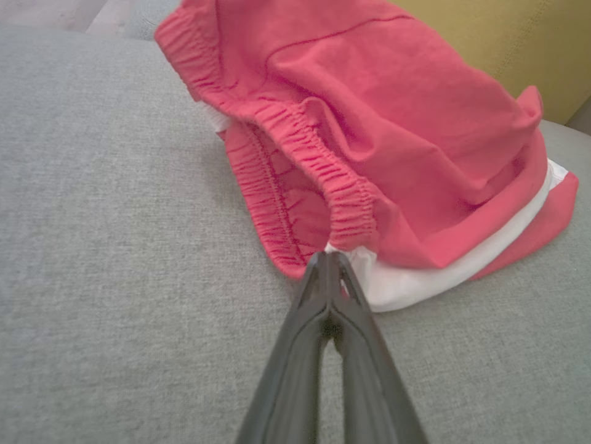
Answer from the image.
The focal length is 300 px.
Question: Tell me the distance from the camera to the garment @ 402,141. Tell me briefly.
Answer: From the lens, the garment @ 402,141 is about 4.9 inches away.

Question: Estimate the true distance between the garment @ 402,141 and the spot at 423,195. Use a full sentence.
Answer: The distance of the garment @ 402,141 from the spot at 423,195 is about 1.4 inches.

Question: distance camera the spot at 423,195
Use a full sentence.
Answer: The camera sees the spot at 423,195 at a depth of 5.7 inches.

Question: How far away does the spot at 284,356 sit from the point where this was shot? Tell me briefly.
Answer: The depth of the spot at 284,356 is 2.5 inches.

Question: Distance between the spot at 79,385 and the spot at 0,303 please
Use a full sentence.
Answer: In the real scene, the spot at 79,385 and the spot at 0,303 are separated by 1.7 inches, point to point.

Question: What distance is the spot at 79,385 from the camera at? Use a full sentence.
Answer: Along the camera's viewing axis, the spot at 79,385 is 3.9 inches out.

